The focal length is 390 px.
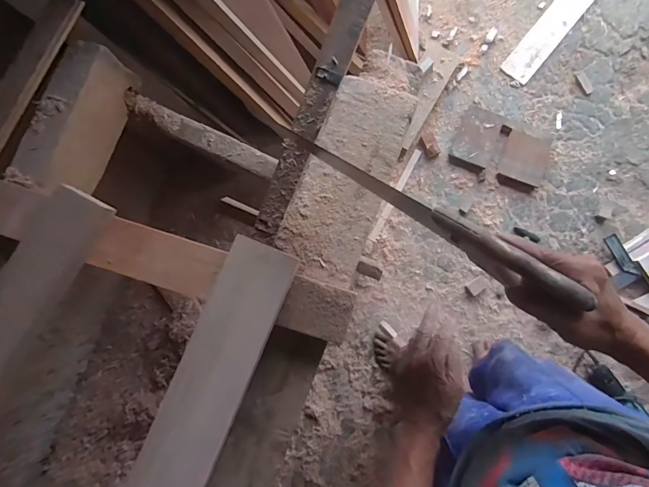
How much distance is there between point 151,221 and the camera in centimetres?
133.0

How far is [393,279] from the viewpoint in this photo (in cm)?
129.9

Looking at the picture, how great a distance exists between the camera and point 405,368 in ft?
1.747

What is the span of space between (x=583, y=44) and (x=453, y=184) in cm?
70.9

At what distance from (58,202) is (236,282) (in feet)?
0.958

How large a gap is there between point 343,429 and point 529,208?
37.17 inches

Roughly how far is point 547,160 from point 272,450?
1.199 meters

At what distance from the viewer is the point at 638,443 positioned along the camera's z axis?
1.249 ft

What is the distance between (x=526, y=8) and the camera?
132.5 centimetres

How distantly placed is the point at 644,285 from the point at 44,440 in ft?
6.230

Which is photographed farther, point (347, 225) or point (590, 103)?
point (590, 103)

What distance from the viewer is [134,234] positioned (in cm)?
62.1

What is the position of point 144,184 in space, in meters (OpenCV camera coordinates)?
(-0.569, -0.192, 1.297)

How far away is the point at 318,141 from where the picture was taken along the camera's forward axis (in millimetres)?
651

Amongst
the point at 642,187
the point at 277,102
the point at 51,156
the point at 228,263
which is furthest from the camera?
the point at 642,187

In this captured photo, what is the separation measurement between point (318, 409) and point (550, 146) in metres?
1.160

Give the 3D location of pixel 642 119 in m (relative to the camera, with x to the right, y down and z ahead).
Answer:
(1.091, -0.426, 1.240)

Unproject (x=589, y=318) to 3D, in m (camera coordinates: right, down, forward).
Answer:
(0.239, 0.067, 0.339)

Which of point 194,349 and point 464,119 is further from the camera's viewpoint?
point 464,119

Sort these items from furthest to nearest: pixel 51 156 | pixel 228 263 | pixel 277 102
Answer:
pixel 277 102, pixel 51 156, pixel 228 263

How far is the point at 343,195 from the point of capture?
2.096 ft

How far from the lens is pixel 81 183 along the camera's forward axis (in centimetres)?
73.6
